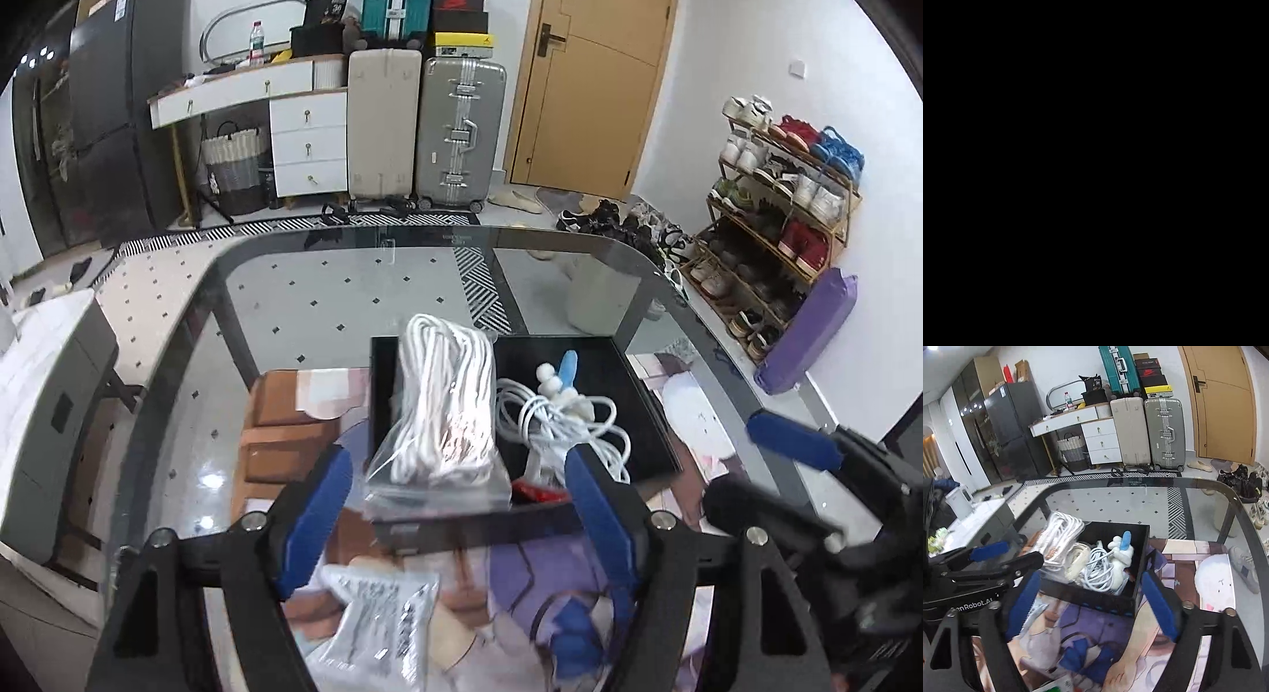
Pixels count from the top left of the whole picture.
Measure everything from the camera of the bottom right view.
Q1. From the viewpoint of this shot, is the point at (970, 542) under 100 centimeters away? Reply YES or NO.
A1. YES

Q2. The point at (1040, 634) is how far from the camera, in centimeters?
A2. 19.5 centimeters

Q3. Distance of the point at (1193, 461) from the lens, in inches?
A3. 59.6 inches

